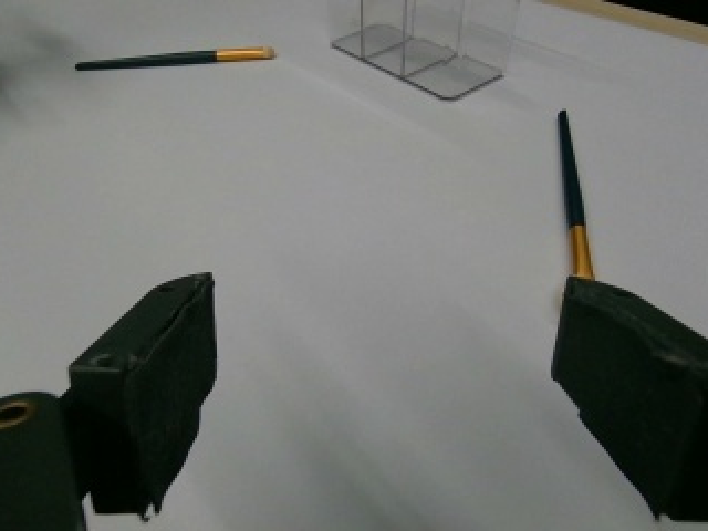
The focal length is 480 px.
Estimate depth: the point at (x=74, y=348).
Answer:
0.189 m
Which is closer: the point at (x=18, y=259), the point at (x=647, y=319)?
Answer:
the point at (x=647, y=319)
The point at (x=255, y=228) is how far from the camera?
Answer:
0.232 m
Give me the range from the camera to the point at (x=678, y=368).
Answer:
0.069 m
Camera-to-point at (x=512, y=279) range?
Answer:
0.204 m
